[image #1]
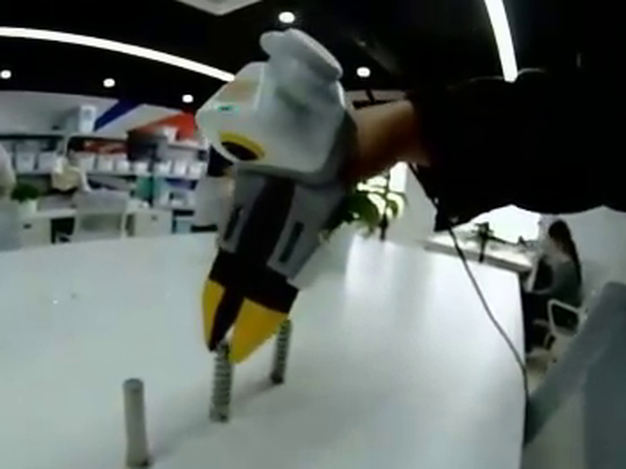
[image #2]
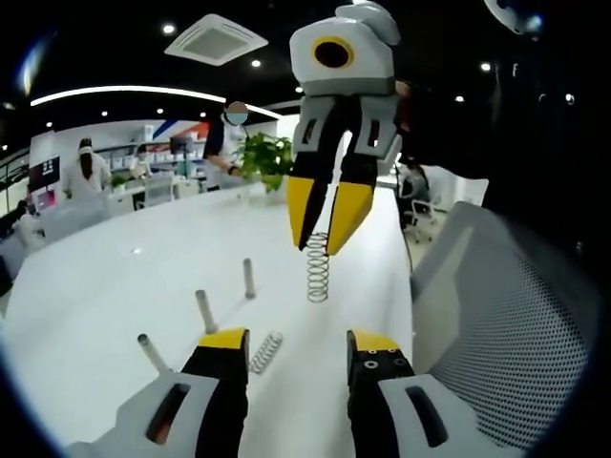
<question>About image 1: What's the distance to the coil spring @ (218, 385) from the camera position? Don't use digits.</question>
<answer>twenty-four centimetres</answer>
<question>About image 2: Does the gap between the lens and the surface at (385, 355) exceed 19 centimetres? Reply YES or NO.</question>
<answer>NO</answer>
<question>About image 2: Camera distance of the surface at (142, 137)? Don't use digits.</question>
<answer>two hundred ninety-one centimetres</answer>
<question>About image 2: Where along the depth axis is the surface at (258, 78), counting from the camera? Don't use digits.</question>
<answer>three hundred eight centimetres</answer>
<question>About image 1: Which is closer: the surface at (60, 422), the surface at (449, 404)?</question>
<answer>the surface at (60, 422)</answer>
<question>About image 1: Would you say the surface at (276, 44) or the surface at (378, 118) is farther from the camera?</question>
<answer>the surface at (378, 118)</answer>
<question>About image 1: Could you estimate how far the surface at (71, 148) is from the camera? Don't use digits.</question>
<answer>three hundred eighty-five centimetres</answer>
